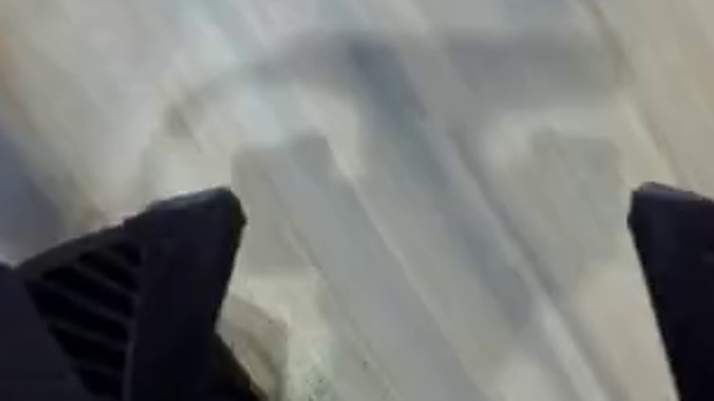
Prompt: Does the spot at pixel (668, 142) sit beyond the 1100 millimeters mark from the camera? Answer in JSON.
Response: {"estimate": false}

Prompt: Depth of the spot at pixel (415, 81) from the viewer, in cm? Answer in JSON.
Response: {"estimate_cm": 42.2}

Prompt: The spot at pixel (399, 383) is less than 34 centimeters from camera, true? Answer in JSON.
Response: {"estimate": false}

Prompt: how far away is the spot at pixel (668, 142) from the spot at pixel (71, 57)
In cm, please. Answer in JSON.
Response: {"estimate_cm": 29.7}

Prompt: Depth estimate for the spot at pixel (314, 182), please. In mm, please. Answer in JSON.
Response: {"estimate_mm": 434}

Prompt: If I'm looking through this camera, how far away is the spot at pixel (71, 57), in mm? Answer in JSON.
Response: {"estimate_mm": 418}

